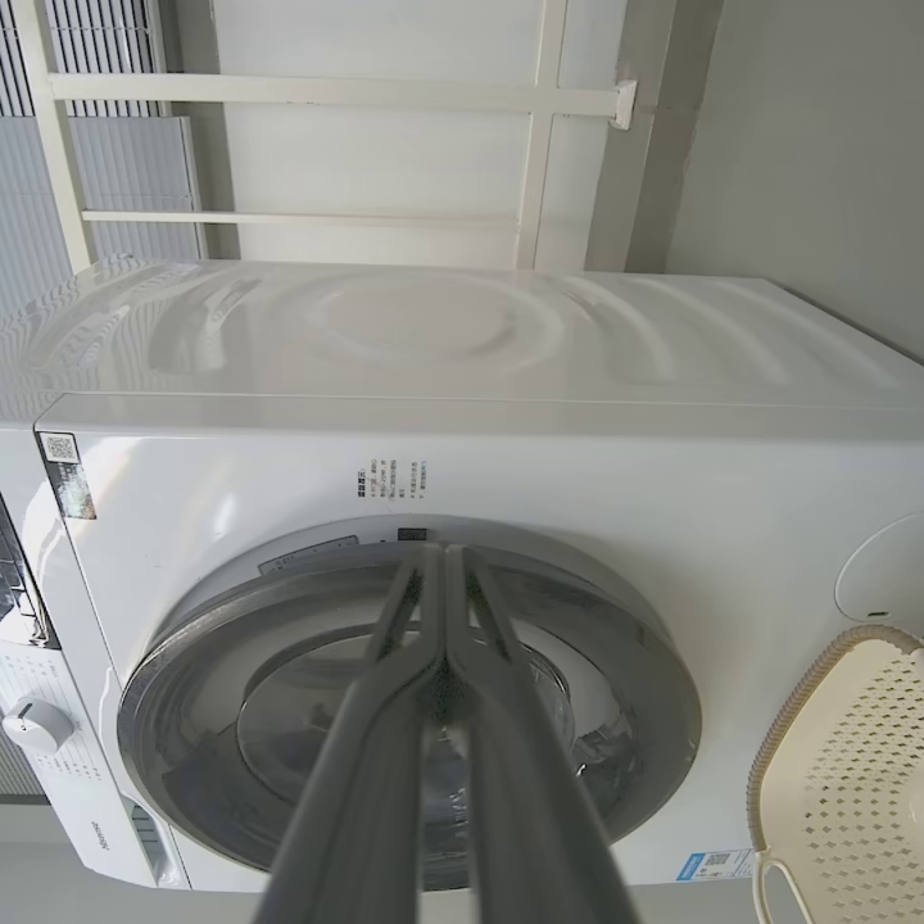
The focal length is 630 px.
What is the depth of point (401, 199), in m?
1.104
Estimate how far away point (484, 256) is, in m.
1.152
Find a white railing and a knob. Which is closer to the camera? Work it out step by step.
White railing: pixel (543, 98), depth: about 97.8 cm
Knob: pixel (35, 723), depth: about 51.3 cm
Compare the depths: 51.3 < 97.8
Closer to the camera: knob
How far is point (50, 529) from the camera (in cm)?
42.5
